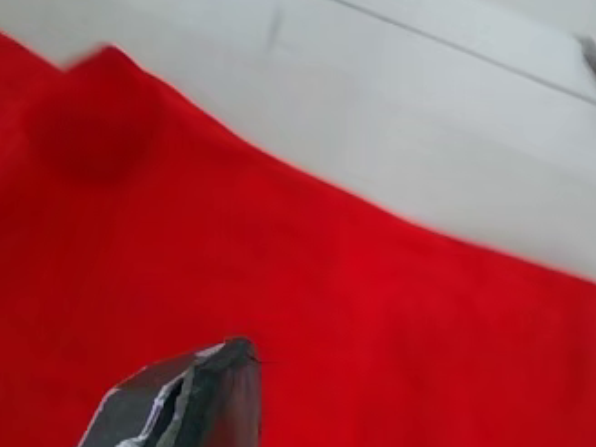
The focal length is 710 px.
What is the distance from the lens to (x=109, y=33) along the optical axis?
0.214m

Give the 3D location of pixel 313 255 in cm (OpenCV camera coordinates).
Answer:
(0.4, 0.9, 18.8)

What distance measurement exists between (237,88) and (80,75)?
0.138 ft

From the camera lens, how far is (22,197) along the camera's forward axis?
0.186m

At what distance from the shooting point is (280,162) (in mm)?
200

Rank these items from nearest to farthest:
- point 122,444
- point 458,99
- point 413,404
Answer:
1. point 122,444
2. point 413,404
3. point 458,99

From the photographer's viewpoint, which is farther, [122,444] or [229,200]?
[229,200]

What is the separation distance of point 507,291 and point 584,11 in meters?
0.113

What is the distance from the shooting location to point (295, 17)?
0.226 m

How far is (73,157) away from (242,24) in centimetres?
6.6

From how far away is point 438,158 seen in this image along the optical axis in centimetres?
20.6

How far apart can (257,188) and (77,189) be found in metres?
0.046

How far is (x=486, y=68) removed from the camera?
0.738ft

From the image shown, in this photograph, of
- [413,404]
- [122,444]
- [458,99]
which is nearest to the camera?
[122,444]

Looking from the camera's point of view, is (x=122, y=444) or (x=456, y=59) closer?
(x=122, y=444)

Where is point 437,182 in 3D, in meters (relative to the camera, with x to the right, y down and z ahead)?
(0.040, -0.011, 0.202)

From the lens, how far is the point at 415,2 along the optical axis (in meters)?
0.234

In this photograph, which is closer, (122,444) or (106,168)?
(122,444)

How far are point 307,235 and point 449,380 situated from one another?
0.174ft

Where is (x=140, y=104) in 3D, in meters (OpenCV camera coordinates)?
(-0.042, -0.032, 0.202)

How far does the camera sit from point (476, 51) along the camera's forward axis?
0.747ft

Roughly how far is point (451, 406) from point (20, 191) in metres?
0.119

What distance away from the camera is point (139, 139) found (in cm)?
19.8
